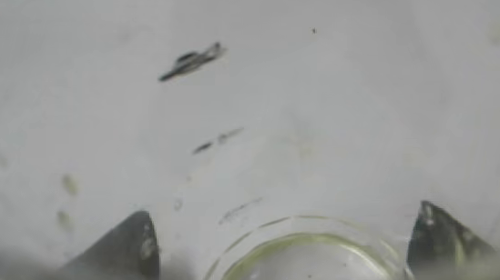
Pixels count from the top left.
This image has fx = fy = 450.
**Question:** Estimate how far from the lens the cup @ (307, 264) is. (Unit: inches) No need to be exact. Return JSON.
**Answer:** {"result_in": 5}

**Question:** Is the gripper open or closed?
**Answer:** It is open.

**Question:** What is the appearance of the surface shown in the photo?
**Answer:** It is a pale, whitish-grey surface with several dark scuffs and a few faint yellowish spots.

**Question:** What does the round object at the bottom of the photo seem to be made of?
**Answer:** It seems to be made of clear glass or transparent plastic.

